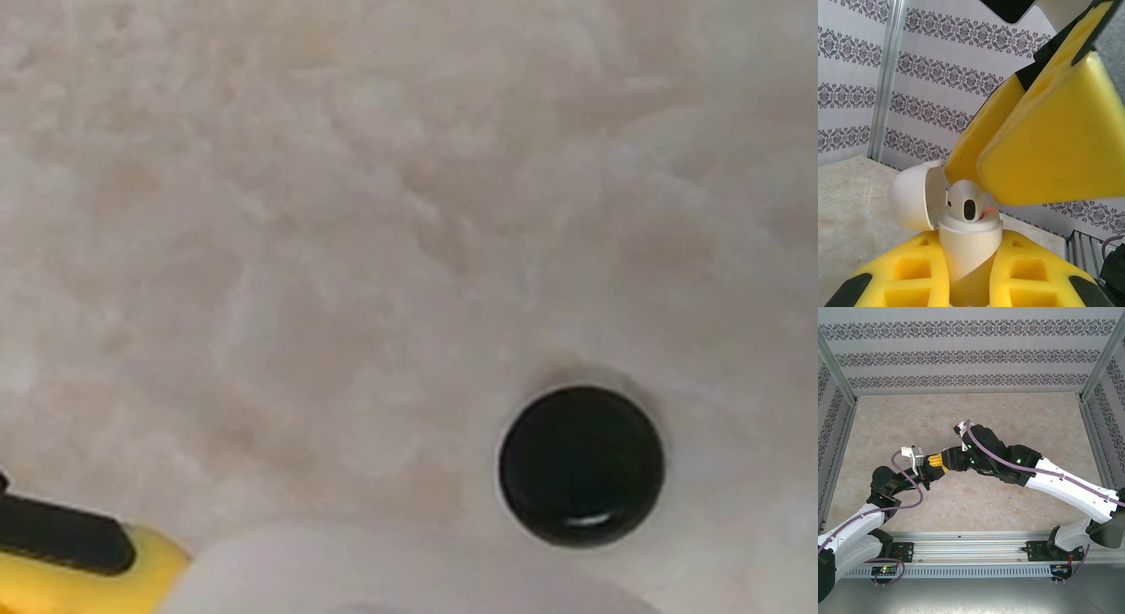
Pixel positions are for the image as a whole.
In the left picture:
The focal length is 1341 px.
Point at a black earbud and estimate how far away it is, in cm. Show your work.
Location: (585, 466)
Endpoints: (500, 466), (663, 466)
Span in pixels = 663 - 500 = 163 px
Actual span ~ 4.8 cm
Distance from the camera = focal length * actual span / span in pixels = 1341 * 4.8 / 163 = 39.5 cm
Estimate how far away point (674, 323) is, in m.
0.418
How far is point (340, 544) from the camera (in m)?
0.100
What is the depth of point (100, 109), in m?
0.567
